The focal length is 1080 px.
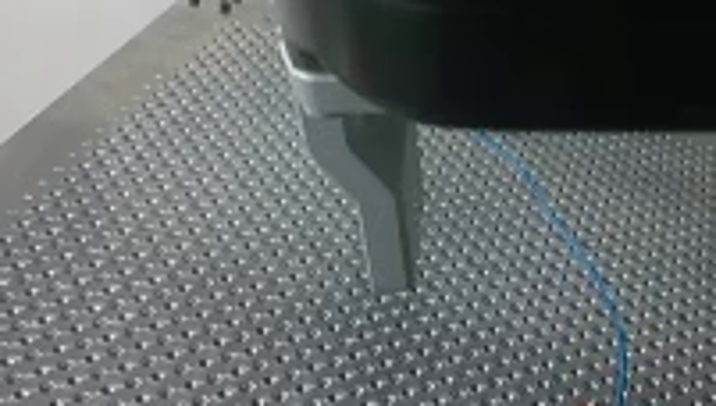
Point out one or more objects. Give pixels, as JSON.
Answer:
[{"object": "cable", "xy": [571, 251]}]

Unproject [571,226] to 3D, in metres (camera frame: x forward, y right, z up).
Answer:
(0.838, 0.167, -0.018)

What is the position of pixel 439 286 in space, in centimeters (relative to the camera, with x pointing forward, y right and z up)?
(75.4, 5.7, -5.8)

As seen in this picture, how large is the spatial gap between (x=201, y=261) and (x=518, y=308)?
21.7cm

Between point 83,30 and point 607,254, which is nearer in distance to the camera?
point 607,254

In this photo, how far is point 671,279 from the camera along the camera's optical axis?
2.599 ft

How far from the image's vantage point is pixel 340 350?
2.267ft

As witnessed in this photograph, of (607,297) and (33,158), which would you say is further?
(33,158)

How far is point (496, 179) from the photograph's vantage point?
2.894ft

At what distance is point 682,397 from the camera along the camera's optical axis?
68.5 cm

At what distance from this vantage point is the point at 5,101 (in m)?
1.874

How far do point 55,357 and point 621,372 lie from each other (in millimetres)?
345

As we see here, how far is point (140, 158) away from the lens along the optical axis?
0.844m

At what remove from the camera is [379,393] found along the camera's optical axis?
2.171 feet

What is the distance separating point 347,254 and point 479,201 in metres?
0.134

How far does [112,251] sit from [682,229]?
1.420ft

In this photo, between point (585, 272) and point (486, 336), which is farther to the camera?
point (585, 272)

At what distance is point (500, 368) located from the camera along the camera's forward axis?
0.690m
